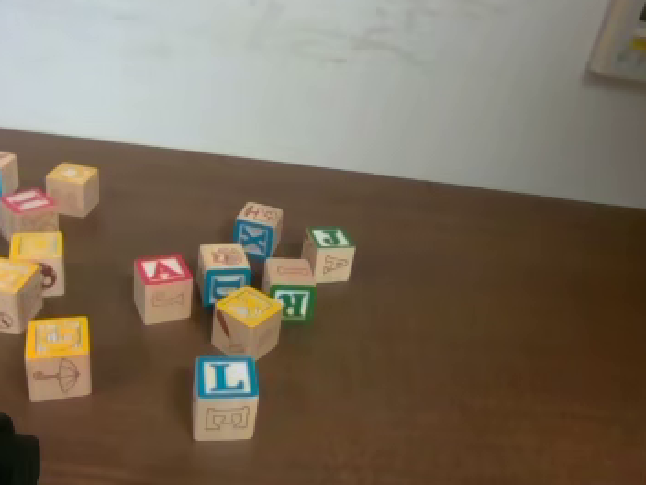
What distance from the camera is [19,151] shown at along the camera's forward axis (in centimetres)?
55.6

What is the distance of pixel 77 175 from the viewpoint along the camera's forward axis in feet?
1.52

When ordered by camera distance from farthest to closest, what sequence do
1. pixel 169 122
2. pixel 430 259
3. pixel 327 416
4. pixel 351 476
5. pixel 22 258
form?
pixel 169 122
pixel 430 259
pixel 22 258
pixel 327 416
pixel 351 476

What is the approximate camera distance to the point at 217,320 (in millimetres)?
357

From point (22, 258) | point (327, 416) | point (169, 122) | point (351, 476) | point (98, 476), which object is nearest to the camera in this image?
point (98, 476)

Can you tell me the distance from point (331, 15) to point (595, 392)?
1.321 ft

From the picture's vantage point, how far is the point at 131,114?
0.60 metres

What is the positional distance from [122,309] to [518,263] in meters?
0.33

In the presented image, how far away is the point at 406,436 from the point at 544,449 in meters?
0.08

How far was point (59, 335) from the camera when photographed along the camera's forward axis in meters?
0.31

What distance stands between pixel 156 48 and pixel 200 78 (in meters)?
0.05

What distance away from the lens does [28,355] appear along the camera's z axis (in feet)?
0.96

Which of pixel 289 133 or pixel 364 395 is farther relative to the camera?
pixel 289 133

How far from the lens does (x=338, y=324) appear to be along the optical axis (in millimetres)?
408

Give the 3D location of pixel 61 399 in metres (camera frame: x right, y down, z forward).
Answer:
(-0.138, 0.082, 0.311)

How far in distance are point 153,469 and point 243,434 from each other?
4.7cm

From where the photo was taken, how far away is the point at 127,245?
1.472 ft

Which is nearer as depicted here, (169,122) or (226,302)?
(226,302)

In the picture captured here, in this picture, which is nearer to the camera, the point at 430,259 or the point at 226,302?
the point at 226,302

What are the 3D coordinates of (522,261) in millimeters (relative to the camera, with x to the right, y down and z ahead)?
(176, 17, 531)

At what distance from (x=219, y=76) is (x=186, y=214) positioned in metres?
0.17

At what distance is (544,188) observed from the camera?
26.92 inches

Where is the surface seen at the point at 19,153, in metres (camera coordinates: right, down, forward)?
(-0.286, -0.084, 0.552)
